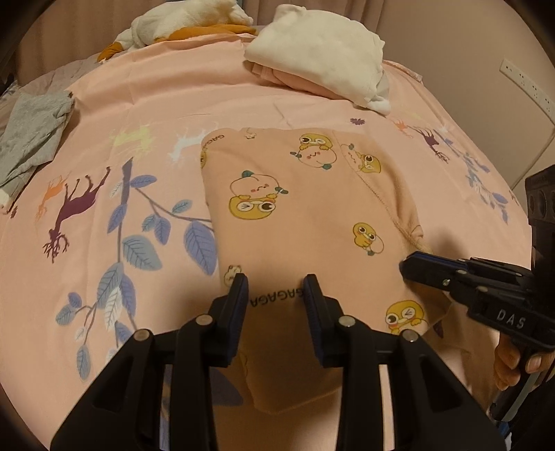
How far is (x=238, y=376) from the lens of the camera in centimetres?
10.5

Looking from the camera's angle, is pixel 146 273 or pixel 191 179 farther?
pixel 191 179

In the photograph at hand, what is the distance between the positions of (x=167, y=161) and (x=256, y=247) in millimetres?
154

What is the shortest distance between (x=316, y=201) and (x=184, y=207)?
0.112 meters

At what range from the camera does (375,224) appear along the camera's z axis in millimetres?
155

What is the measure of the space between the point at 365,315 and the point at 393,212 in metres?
0.094

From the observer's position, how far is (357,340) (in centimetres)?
6.6

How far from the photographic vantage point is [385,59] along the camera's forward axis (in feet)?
1.673

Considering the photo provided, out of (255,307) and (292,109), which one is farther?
(292,109)

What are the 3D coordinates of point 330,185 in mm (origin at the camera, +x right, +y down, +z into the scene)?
(45, -36, 175)

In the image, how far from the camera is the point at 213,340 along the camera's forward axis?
7.1 cm

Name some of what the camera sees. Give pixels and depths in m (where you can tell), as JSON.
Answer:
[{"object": "pink bedspread", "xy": [145, 103], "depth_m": 0.284}, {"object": "socket strip", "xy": [527, 86]}, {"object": "grey garment", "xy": [31, 138]}]

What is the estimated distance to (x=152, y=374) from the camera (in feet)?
0.169

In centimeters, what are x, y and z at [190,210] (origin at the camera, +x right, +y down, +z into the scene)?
(-7.5, -1.5, 17.2)

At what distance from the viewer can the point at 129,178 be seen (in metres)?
0.184

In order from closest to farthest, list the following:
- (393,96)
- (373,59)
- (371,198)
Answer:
(371,198), (373,59), (393,96)

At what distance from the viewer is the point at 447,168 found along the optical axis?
0.286 meters

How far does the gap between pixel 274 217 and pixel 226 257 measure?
0.042 meters
